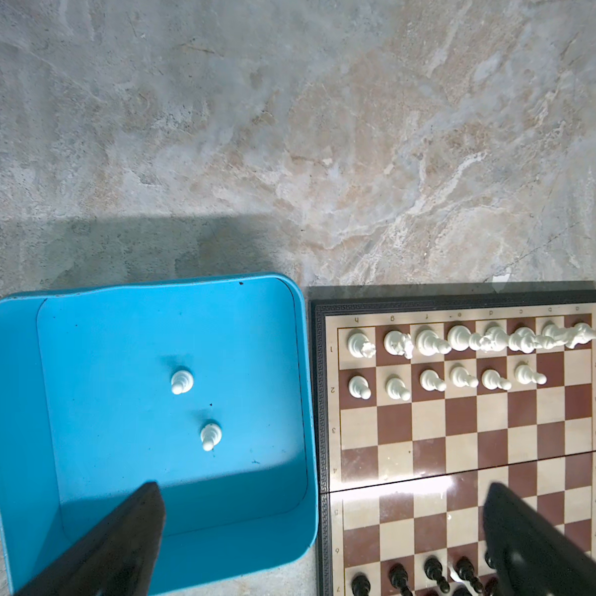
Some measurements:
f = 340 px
Operator: Would turning the camera left swing it toward or away from the board seen at column 413, row 458?
Robot: away from
Operator: Suppose the board seen at column 413, row 458 gets bumped rightward in the photo. Does that move it toward the centre?
Robot: no
